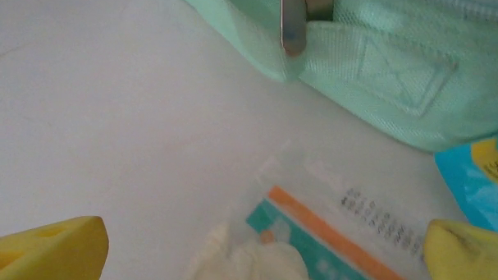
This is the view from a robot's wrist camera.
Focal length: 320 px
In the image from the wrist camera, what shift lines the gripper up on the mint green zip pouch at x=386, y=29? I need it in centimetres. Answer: 4.0 centimetres to the right and 5.1 centimetres up
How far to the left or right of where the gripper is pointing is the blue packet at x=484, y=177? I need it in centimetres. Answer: 8.6 centimetres to the right
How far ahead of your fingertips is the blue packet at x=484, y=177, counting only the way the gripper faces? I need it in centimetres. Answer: 3.4 centimetres
